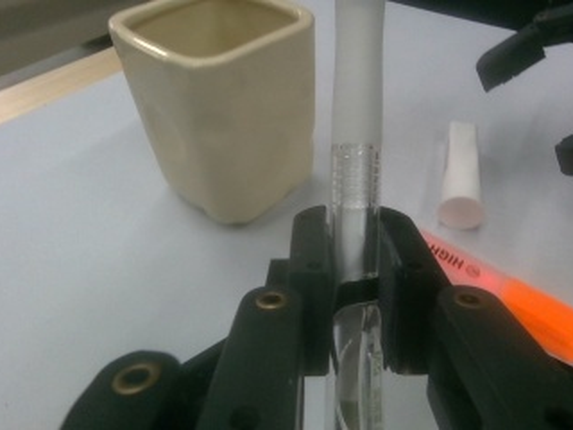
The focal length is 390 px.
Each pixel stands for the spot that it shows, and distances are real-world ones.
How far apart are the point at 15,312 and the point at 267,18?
207mm

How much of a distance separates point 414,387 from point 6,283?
0.223 m

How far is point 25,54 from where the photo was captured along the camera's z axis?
1346 millimetres

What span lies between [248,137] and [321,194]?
0.276 feet

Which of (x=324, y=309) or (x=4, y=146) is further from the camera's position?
(x=4, y=146)

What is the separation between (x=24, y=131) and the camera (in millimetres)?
323

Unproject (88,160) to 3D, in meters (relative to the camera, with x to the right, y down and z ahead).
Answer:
(-0.145, -0.040, 0.296)

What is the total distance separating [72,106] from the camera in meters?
0.347

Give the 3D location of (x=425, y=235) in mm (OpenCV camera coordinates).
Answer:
(79, 12, 217)

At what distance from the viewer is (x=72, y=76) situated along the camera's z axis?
431mm

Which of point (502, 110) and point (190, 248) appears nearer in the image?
point (190, 248)

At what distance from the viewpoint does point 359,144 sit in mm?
96

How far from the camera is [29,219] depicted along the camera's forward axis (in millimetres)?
257

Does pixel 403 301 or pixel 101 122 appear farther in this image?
pixel 101 122

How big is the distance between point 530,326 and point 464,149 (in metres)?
0.124

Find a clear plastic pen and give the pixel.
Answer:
(355,135)

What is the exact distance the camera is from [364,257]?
0.092m

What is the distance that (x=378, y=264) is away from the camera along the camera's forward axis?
9.2 centimetres
